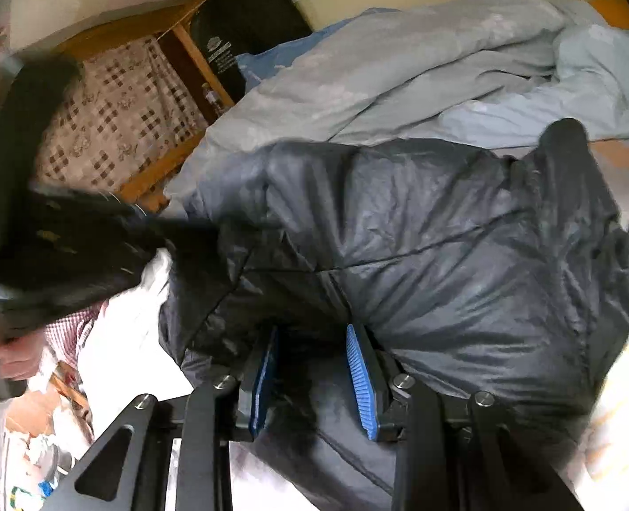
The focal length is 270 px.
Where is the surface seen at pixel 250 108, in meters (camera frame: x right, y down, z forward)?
(-0.182, -0.421, 0.683)

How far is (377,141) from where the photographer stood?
1.587 feet

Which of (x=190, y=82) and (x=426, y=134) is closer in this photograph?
(x=426, y=134)

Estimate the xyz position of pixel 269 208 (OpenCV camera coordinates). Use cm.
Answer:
(-2.6, -2.7, 15.5)

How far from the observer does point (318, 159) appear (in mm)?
145

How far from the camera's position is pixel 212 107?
1.083 meters

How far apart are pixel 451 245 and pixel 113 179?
102.8 centimetres

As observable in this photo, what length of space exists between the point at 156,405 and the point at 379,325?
102 mm

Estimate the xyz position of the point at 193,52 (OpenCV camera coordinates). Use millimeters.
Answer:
(-568, -963, 925)

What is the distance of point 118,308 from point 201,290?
1.964 ft

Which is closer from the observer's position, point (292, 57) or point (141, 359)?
point (141, 359)

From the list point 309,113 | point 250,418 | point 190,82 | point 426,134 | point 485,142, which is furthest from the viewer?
point 190,82

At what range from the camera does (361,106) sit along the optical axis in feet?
1.636

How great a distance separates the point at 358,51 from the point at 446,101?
9.86 inches

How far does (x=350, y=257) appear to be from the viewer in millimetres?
137

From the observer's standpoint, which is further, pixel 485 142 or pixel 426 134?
pixel 426 134

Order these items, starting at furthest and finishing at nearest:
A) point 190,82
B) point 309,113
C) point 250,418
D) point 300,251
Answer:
point 190,82 > point 309,113 > point 300,251 > point 250,418

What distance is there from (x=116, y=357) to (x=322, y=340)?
1.574ft

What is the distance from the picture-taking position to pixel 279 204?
0.153 metres

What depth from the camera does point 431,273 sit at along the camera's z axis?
0.117 metres

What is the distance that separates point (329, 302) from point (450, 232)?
2.74 inches

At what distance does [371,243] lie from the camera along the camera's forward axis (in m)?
0.133

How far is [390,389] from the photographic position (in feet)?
0.258
